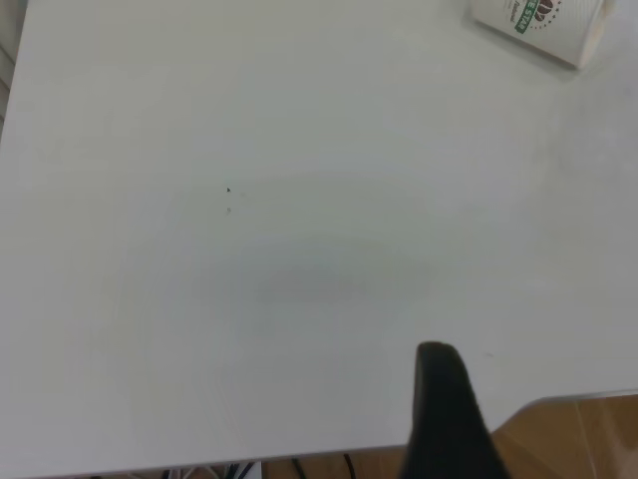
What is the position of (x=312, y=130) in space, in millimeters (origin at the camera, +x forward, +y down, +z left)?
(584, -112, 13)

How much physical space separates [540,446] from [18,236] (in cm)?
105.9

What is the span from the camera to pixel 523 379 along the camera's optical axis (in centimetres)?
47.3

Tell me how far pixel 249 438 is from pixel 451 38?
434 millimetres

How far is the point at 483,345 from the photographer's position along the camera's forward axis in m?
0.486

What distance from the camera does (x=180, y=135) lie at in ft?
1.929

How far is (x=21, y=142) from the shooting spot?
0.593m

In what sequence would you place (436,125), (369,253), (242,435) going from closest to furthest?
(242,435), (369,253), (436,125)

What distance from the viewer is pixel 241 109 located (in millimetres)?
599

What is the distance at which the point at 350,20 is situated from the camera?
0.643 meters

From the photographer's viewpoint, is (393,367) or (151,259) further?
(151,259)

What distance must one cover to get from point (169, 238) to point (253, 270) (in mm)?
83

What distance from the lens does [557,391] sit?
46.8 cm

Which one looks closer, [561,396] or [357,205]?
[561,396]

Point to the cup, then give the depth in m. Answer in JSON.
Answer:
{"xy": [542, 26], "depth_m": 0.583}

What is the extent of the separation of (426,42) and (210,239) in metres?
0.300

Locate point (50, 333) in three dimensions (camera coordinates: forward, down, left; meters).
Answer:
(0.506, 0.072, 0.226)

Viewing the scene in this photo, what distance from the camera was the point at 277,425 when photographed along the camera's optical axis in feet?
1.529
